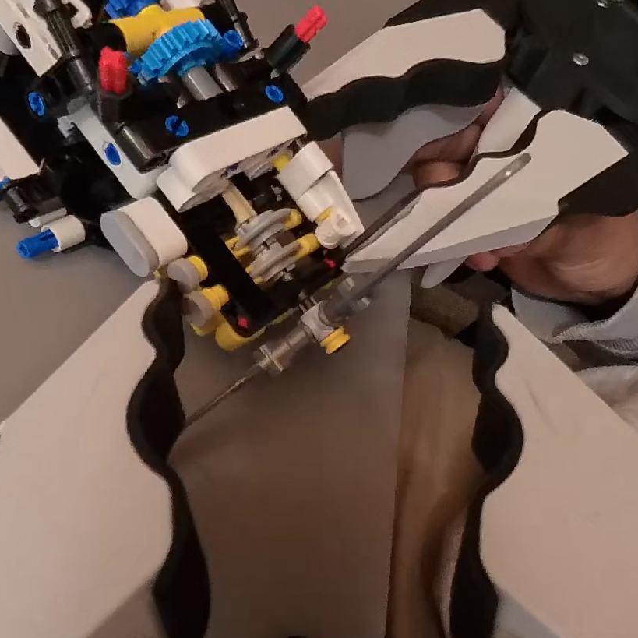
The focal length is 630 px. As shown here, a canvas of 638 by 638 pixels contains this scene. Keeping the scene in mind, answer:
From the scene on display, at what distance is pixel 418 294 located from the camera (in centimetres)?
27.7

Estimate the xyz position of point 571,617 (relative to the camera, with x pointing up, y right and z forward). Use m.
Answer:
(-0.032, 0.027, 0.064)

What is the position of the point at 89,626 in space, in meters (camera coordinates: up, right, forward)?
(-0.032, -0.024, 0.065)

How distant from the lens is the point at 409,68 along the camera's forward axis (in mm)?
192

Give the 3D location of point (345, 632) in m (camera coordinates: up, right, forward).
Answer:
(-0.081, 0.007, 0.156)

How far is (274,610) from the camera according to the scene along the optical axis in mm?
151

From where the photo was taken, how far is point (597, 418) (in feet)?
0.305

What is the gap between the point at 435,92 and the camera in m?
0.206

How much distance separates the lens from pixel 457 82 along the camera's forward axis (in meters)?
0.206

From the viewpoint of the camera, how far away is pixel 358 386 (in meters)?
0.199

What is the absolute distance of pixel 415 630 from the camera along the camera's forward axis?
229mm

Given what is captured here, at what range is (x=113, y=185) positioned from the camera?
0.164 meters
